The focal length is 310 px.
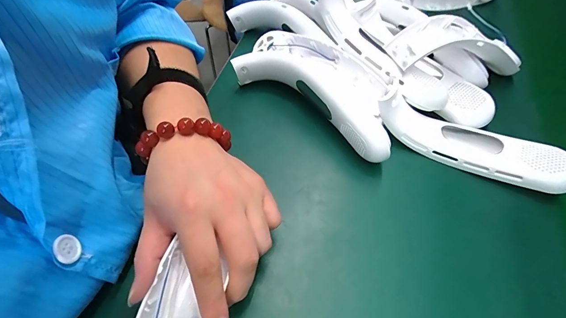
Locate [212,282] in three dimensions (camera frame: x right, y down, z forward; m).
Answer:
(-0.045, 0.077, 0.193)

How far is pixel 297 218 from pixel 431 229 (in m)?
0.12

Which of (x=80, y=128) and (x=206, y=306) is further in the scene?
(x=80, y=128)

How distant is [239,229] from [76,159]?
124 millimetres

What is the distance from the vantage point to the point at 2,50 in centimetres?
15.1

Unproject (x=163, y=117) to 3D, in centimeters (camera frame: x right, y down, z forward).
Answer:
(-10.6, -3.7, 27.3)

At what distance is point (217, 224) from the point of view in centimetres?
21.0

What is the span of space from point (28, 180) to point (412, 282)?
0.950ft

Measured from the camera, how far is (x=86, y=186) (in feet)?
0.72

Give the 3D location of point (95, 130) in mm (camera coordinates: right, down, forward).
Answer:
(-139, -21, 228)

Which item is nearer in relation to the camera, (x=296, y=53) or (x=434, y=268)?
(x=434, y=268)

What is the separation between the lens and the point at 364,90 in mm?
334

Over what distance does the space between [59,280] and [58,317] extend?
2.4cm

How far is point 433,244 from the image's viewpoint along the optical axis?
0.28 m

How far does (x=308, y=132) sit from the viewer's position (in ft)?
1.15

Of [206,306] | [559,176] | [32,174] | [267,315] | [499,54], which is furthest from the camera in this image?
[499,54]

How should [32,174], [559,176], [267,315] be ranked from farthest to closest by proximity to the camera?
[559,176] → [267,315] → [32,174]

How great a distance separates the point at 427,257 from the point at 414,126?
5.19 inches

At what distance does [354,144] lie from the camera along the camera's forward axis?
0.32m

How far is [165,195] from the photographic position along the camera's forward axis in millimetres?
213

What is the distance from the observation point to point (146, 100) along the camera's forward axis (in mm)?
273

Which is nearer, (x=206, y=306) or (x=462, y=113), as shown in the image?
(x=206, y=306)

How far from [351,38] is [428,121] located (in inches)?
4.93
